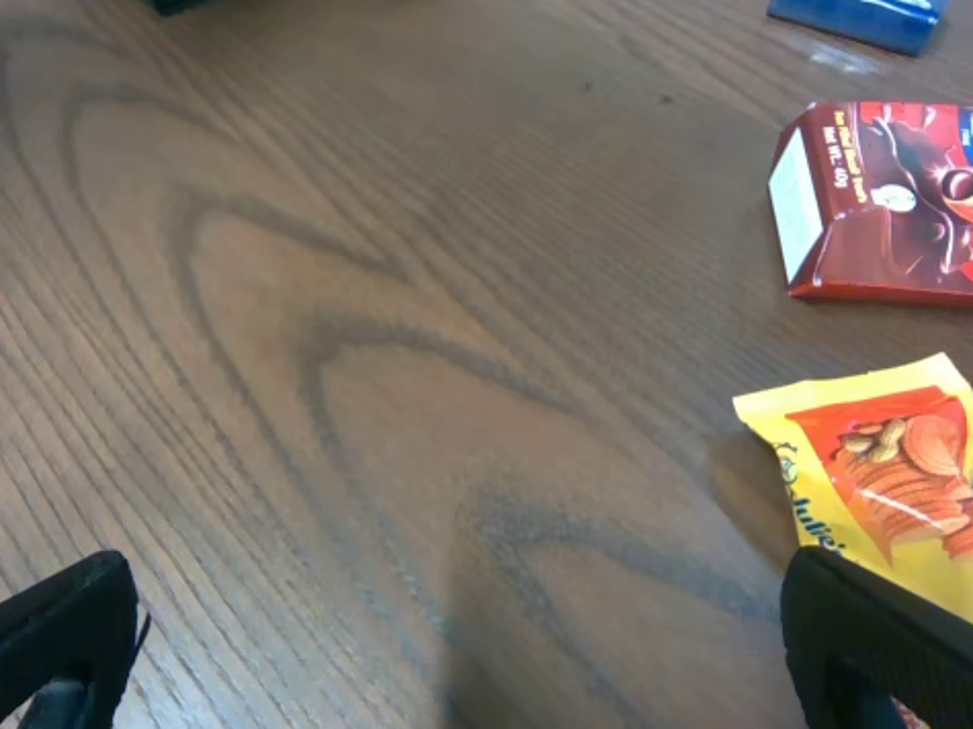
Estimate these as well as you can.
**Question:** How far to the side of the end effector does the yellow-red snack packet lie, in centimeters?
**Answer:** 11.9 centimetres to the right

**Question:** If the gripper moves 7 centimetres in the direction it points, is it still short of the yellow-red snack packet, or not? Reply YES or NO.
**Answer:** YES

